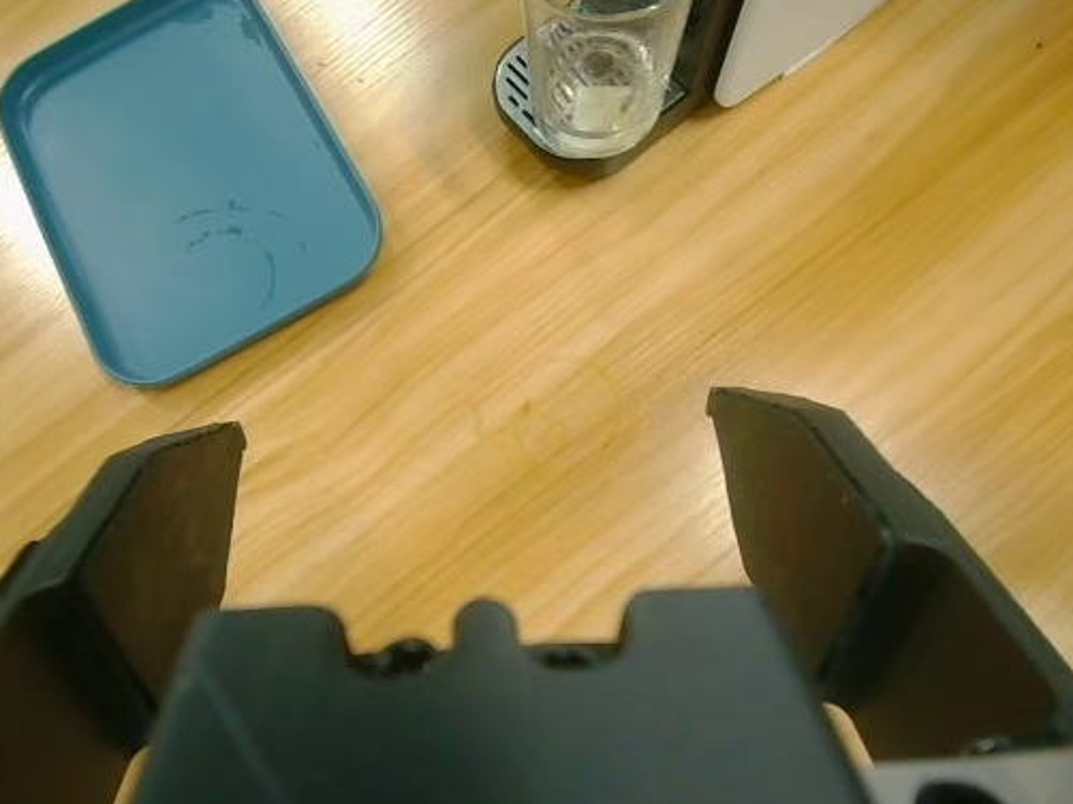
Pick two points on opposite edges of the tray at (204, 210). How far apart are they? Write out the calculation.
True span ~ 17.2 cm
Opposite edges: (49, 249), (315, 103)
Span in the image = sqrt((315 - 49)**2 + (249 - 103)**2) = 303 px
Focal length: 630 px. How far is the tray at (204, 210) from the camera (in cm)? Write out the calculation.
Distance = focal length * true span / span in the image = 630 * 17.2 / 303 = 35.8 cm
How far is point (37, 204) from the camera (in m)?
0.362
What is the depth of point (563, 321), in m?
0.329
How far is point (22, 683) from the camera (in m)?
0.069
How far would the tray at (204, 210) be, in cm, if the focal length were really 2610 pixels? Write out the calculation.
Distance = focal length * true span / span in the image = 2610 * 17.2 / 303 = 148.2 cm
